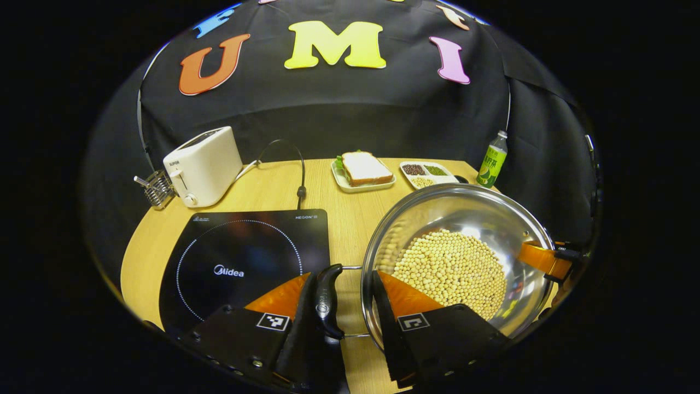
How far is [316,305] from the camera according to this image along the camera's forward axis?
10.0 centimetres

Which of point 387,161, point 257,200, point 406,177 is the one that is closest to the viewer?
point 257,200

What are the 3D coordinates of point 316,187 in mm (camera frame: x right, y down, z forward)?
(-73, -30, 397)

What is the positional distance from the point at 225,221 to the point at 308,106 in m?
0.458

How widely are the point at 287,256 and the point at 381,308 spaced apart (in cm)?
14.7

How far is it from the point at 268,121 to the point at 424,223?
562 mm

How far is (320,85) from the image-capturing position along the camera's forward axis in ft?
1.445

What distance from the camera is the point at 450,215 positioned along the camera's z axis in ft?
0.726

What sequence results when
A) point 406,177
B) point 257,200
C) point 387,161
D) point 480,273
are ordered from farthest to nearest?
1. point 387,161
2. point 406,177
3. point 257,200
4. point 480,273

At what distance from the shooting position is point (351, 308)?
0.578 feet

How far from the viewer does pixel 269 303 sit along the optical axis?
8.4 centimetres

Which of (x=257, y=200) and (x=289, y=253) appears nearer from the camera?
(x=289, y=253)

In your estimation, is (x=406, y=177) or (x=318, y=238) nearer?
(x=318, y=238)

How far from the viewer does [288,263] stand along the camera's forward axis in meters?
0.188

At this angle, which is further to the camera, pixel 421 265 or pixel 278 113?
pixel 278 113

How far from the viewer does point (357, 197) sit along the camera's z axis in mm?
377

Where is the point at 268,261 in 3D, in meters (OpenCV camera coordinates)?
(-0.097, 0.087, 0.186)

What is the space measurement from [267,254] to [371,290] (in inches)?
5.64

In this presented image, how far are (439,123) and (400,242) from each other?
600 mm

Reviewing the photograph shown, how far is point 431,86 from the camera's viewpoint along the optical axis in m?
0.454

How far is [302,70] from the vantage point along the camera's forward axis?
0.399 metres

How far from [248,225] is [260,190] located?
177 millimetres

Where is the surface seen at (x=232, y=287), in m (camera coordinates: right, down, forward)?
(-0.135, 0.117, 0.146)
